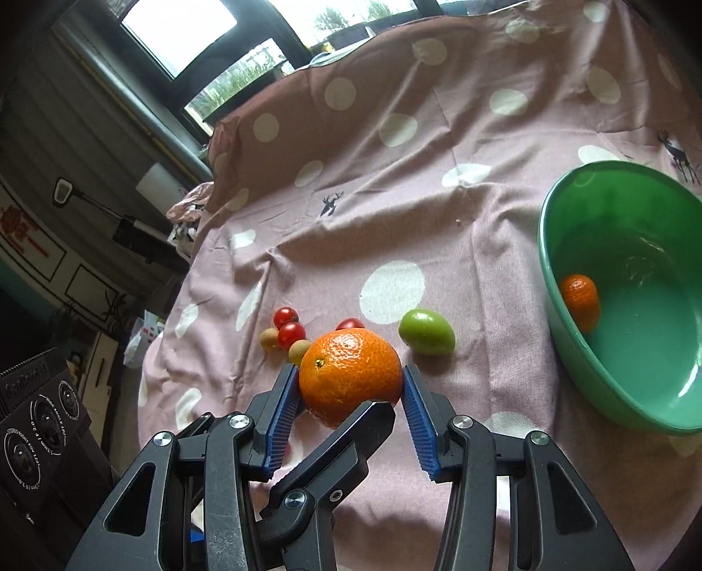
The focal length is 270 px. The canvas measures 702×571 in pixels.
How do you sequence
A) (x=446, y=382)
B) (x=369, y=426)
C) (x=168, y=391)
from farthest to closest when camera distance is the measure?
(x=168, y=391), (x=446, y=382), (x=369, y=426)

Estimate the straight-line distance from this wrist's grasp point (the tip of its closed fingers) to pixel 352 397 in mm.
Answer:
30

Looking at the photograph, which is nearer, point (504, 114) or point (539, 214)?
point (539, 214)

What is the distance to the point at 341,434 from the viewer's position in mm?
81

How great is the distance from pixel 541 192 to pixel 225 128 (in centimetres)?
65.7

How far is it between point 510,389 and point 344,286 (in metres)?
0.200

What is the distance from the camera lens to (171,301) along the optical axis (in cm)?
149.9

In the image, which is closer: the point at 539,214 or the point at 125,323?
the point at 539,214

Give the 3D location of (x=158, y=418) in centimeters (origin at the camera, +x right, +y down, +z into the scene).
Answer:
(-31.5, 19.2, 33.3)

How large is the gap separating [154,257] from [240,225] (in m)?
1.010

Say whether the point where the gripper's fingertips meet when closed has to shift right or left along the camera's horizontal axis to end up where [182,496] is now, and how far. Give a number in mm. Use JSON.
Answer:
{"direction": "left", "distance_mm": 51}

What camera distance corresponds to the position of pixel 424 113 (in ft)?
1.172

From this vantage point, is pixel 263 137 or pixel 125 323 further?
pixel 125 323

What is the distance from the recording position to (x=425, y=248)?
0.262 m

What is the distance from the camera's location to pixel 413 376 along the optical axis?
106 mm

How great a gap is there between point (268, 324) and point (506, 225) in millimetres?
269

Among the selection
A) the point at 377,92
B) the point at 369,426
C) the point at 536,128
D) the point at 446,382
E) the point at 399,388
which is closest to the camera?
the point at 369,426

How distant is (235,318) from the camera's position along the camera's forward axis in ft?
1.138

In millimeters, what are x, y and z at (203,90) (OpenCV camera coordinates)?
(-716, -1030, 869)

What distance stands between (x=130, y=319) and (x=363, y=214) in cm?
232.0

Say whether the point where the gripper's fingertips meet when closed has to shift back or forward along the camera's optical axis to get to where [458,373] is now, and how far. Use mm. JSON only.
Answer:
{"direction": "forward", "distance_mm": 57}

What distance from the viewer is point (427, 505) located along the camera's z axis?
0.414 feet

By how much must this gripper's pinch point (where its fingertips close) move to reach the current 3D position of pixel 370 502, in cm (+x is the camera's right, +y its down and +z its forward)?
(1.2, 9.4, 1.2)

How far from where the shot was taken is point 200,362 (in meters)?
0.346

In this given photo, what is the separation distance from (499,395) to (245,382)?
9.50 inches

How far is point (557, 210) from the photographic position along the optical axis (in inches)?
5.68

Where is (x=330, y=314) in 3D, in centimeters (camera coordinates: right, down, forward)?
(-2.1, 1.3, 28.6)
